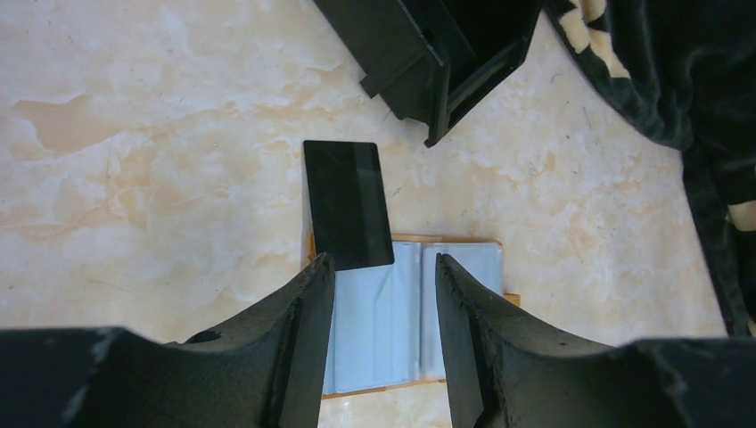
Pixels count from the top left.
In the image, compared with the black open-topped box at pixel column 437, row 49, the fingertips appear lower.
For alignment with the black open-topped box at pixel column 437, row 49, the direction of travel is right.
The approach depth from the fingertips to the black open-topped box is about 0.116 meters.
